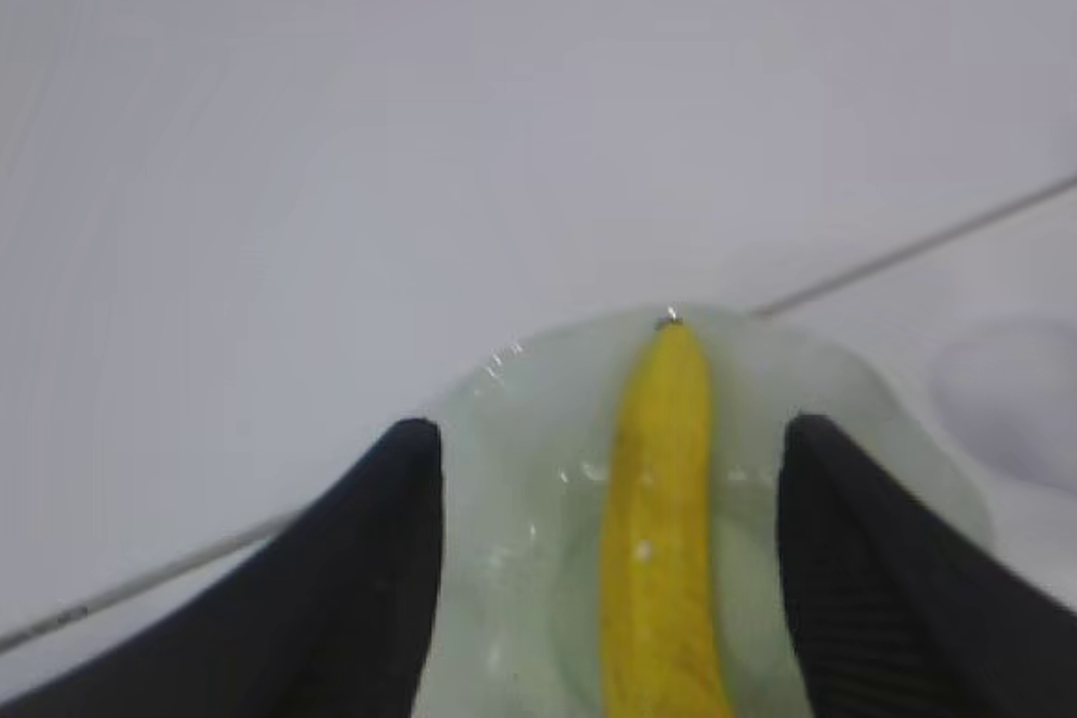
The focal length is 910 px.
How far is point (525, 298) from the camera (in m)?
0.462
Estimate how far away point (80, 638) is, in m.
0.376
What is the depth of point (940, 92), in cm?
52.8
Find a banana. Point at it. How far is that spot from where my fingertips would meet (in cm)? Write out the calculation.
Where the fingertips would meet: pixel (611, 481), depth ≈ 12.0 cm
Banana: pixel (657, 571), depth ≈ 32.1 cm
Forward = object depth - fingertip depth = 32.1 - 12.0 = 20.1 cm
Right of the fingertips ≈ 2.0 cm
Down from the fingertips ≈ 8.4 cm
Total distance = sqrt(forward^2 + right^2 + down^2) = sqrt(20.1^2 + 2.0^2 + 8.4^2) = 21.9 cm
